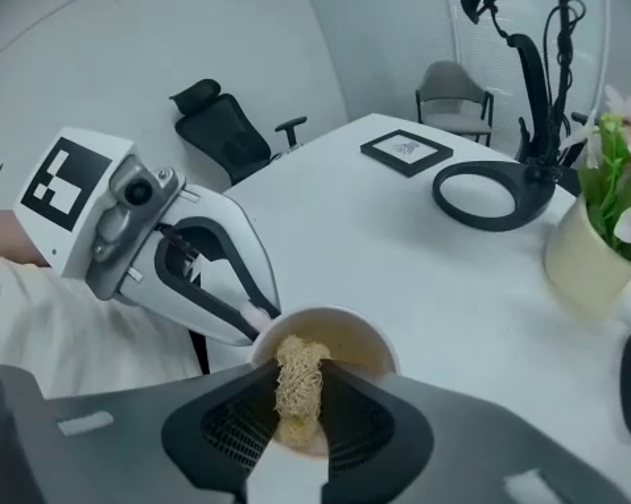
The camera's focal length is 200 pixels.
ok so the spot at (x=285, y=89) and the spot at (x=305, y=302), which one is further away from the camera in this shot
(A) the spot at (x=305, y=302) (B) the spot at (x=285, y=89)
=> (B) the spot at (x=285, y=89)
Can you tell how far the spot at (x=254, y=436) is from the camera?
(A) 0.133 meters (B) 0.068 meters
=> (B) 0.068 meters
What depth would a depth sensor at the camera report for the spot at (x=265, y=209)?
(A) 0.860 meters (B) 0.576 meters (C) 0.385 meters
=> (C) 0.385 meters
